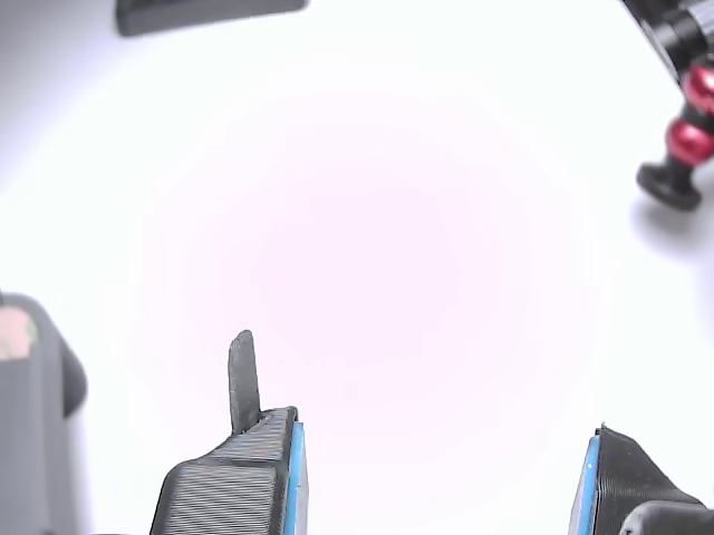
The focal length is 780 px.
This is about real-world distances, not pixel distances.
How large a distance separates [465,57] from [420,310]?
212mm

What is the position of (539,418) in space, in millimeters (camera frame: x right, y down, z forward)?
(86, 68, 378)

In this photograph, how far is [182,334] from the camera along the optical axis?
410 millimetres

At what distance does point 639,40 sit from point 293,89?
27.5 cm

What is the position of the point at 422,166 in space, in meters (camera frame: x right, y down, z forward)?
(0.032, -0.073, 0.469)

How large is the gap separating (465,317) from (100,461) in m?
0.21

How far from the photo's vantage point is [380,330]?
1.341ft

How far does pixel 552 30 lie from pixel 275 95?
0.719ft

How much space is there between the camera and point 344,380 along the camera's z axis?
394 mm

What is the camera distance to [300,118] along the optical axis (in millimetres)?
493

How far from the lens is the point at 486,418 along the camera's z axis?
37.9 cm

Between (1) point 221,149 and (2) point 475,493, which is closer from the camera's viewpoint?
(2) point 475,493

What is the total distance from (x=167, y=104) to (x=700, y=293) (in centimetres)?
37.1

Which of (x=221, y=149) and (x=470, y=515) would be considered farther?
(x=221, y=149)

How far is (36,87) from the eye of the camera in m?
0.52

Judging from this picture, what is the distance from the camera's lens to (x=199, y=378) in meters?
0.40

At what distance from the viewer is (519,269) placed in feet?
1.40

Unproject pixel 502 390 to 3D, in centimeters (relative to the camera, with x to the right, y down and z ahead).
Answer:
(6.8, 5.4, 38.7)

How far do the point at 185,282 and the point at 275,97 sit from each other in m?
0.15

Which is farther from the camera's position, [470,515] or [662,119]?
[662,119]

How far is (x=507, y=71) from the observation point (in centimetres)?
51.7
